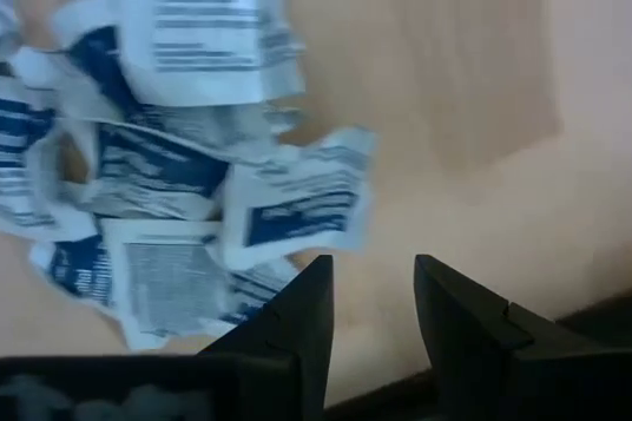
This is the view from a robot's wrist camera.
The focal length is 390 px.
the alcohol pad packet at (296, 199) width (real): 0.046 m
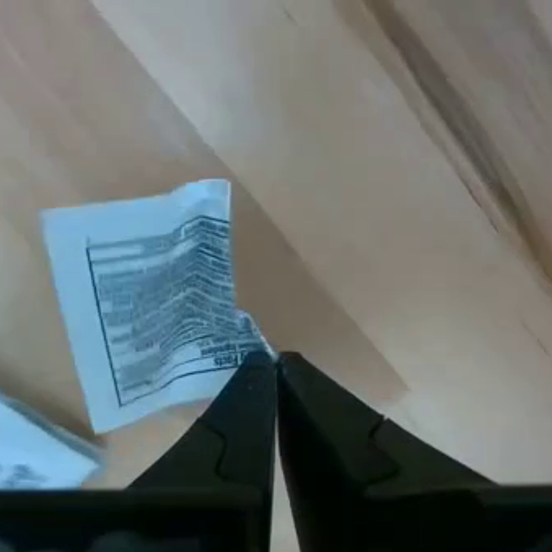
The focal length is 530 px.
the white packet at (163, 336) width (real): 0.037 m
